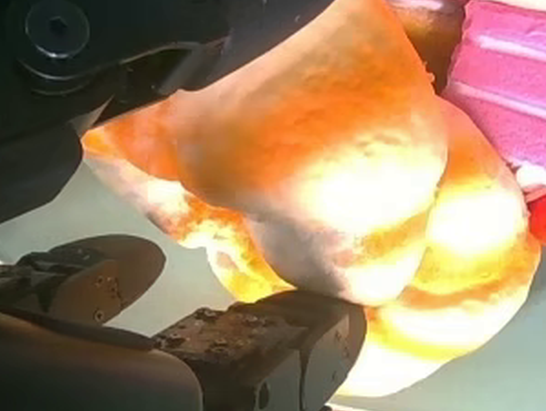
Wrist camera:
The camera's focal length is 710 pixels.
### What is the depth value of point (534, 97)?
128 mm, roughly.

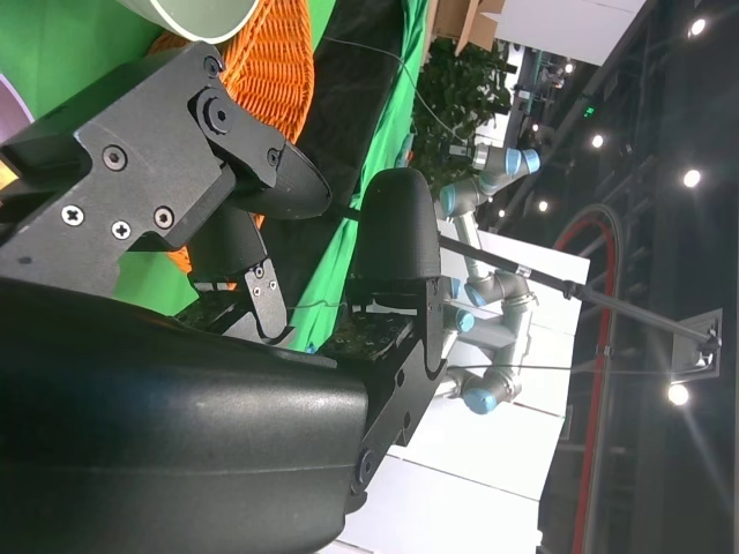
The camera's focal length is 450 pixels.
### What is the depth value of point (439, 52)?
4126 mm, roughly.

